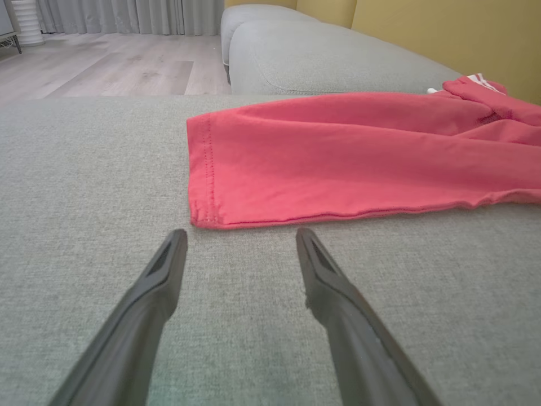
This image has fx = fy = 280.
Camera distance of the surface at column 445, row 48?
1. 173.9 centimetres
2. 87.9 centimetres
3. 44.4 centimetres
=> 2. 87.9 centimetres
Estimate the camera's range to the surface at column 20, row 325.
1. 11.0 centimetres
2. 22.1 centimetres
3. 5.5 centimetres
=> 1. 11.0 centimetres
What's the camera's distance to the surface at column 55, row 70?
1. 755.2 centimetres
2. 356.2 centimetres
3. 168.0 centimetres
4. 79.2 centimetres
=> 3. 168.0 centimetres
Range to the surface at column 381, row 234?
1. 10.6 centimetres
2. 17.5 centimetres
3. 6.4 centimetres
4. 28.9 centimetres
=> 2. 17.5 centimetres
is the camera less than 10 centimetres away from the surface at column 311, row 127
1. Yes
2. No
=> 2. No
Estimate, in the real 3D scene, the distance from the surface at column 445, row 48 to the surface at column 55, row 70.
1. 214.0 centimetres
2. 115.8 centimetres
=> 1. 214.0 centimetres
